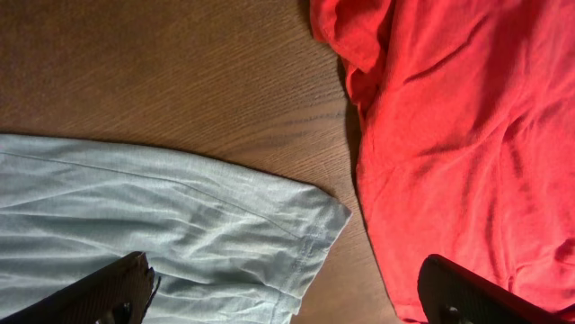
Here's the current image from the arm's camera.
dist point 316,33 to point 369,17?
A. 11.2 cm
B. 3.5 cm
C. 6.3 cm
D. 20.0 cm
B

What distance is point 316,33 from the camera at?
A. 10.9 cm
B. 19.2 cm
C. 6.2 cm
B

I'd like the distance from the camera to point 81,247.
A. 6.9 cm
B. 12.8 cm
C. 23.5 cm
C

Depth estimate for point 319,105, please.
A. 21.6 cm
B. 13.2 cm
A

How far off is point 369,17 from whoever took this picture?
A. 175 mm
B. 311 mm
A

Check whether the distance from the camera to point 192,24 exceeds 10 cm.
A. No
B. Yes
B

